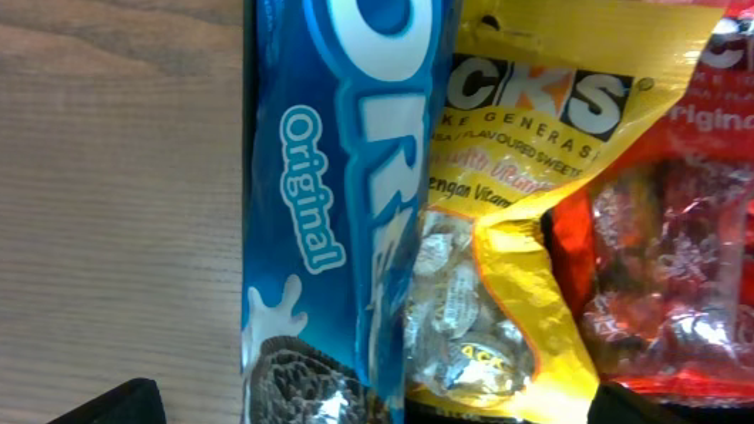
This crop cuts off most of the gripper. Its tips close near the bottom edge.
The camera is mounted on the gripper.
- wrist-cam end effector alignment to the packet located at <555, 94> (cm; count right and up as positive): 5.1, 5.3
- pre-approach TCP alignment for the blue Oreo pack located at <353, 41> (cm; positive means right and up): -0.2, 6.8
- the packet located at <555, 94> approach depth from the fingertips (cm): 5.9
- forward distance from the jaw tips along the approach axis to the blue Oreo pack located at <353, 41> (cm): 2.7
